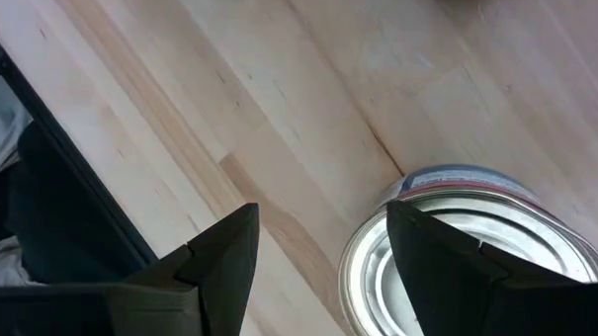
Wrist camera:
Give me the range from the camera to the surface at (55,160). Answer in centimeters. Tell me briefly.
The distance between the lens and the surface at (55,160) is 24.7 centimeters.
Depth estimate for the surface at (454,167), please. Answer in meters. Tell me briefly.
The surface at (454,167) lies at roughly 0.137 meters from the camera.
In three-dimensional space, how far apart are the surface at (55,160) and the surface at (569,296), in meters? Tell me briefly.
The surface at (55,160) and the surface at (569,296) are 0.304 meters apart.
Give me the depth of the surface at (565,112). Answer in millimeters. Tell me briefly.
Looking through the camera, the surface at (565,112) is about 119 millimeters away.
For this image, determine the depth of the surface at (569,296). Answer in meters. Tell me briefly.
Seen from the camera, the surface at (569,296) lies at a depth of 0.046 meters.
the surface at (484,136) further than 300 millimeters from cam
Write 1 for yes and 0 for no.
0
